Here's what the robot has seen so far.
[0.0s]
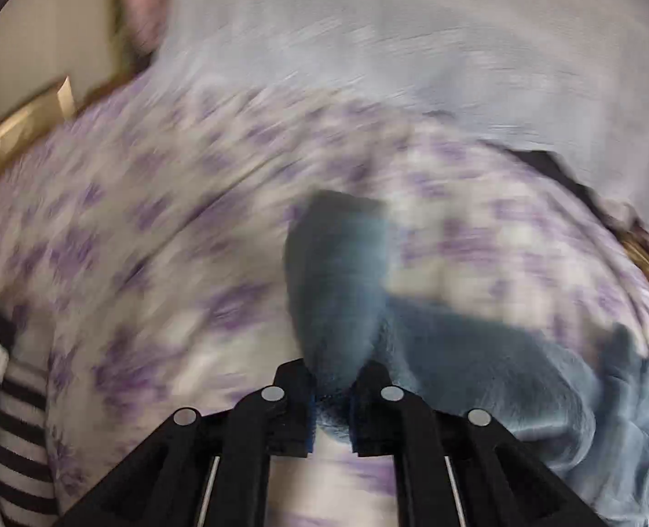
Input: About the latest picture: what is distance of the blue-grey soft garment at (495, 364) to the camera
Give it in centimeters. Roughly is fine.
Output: About 13 cm.
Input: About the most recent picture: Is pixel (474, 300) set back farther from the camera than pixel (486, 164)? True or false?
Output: false
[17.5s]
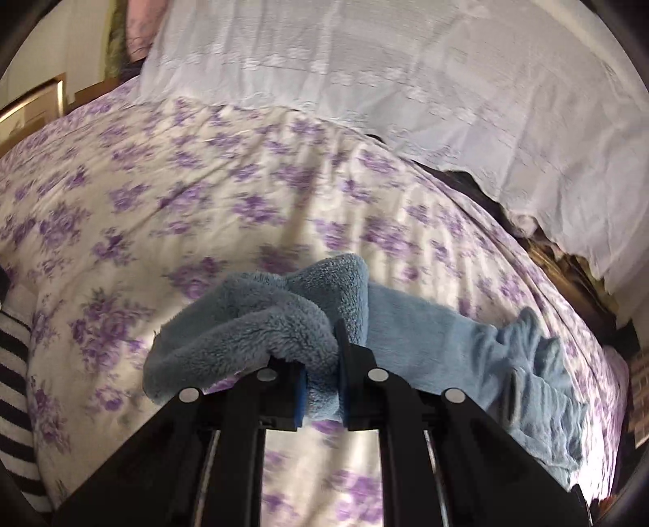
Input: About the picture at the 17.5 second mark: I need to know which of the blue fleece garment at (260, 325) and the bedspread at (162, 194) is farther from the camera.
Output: The bedspread, by depth.
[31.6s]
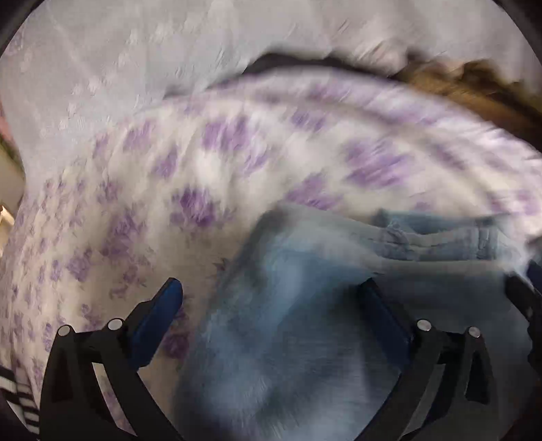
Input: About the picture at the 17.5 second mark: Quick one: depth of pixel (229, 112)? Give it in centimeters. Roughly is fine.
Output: I'd estimate 41 cm.
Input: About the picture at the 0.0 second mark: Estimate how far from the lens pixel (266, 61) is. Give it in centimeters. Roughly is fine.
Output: It's about 45 cm away.
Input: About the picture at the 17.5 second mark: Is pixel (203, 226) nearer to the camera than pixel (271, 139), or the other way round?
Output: Pixel (203, 226) sits closer.
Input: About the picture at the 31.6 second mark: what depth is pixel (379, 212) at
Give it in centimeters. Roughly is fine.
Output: I'd say 16 cm.
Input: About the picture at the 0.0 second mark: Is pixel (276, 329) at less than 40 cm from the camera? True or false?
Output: true
